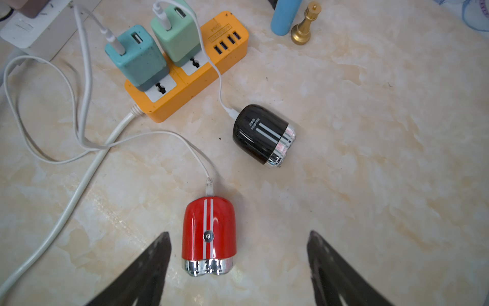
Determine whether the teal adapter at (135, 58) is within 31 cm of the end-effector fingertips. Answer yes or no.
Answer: Yes.
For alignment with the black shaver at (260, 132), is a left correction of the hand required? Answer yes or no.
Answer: No.
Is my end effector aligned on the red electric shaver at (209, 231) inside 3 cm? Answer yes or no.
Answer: No.
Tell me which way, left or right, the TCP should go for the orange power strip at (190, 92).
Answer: Easy: left.
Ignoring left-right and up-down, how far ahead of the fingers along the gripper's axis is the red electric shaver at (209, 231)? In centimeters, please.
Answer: Approximately 5.5 cm.
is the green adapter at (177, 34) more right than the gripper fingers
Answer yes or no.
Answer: No.
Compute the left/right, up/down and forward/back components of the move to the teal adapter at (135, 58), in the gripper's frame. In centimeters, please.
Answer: It's 9.5 cm left, 8.6 cm up and 10.8 cm forward.
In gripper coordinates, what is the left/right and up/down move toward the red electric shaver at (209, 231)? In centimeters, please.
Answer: Go 3.0 cm left and 5.9 cm down.
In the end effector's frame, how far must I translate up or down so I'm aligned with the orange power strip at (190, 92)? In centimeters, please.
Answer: Move 4.7 cm up.
